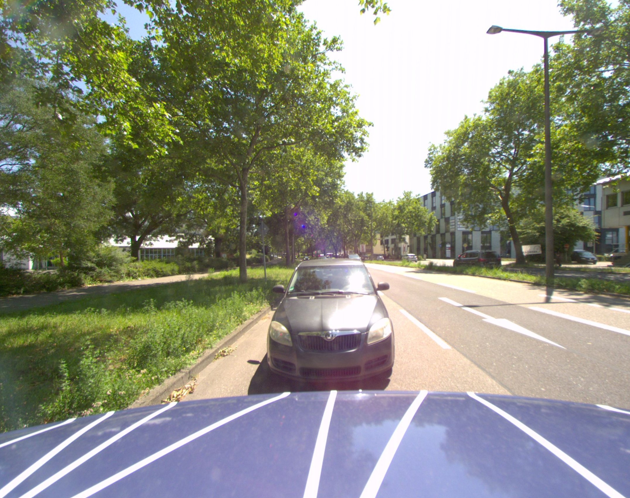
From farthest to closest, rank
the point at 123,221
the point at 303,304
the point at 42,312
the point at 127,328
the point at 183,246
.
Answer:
the point at 183,246 > the point at 123,221 > the point at 42,312 > the point at 127,328 > the point at 303,304

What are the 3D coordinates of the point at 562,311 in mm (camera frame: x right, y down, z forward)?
(6718, 1688, 6676)

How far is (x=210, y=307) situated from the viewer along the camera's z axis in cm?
785

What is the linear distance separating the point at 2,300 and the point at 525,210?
1606 inches

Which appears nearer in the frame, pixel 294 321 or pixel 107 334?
pixel 294 321

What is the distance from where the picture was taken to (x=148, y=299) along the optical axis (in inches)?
397

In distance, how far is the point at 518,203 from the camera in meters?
25.2

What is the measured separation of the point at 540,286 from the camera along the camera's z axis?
35.1ft

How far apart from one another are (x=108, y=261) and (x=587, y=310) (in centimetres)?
2130

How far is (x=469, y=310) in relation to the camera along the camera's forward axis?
7193mm

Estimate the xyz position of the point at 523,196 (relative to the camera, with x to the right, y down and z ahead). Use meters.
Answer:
(21.28, -5.26, 25.69)

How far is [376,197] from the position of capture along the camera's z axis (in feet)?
185

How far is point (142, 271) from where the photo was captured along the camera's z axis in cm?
1854

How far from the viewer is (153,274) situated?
19.1 metres

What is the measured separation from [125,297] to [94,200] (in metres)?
9.17

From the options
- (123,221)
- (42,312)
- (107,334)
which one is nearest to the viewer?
(107,334)

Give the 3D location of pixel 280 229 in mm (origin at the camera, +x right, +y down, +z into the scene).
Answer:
(-5659, -3422, 47554)

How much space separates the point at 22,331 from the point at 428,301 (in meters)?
10.3

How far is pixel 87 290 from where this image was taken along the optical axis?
1333cm

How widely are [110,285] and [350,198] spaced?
136ft

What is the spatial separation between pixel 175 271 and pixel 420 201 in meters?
58.3

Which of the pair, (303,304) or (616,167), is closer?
(303,304)

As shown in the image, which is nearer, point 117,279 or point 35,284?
point 35,284
